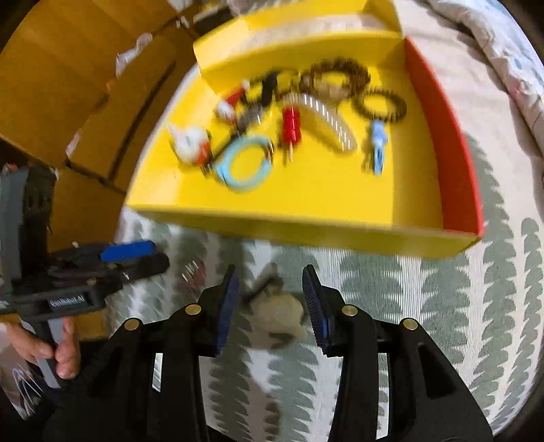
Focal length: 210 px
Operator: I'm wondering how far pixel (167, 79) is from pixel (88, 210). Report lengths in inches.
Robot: 32
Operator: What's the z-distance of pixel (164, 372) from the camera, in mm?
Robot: 43
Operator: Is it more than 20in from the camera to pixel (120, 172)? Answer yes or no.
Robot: yes
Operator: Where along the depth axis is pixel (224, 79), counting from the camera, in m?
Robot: 0.29
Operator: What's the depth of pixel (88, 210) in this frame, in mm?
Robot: 756
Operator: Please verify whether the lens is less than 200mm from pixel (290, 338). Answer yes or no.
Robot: yes
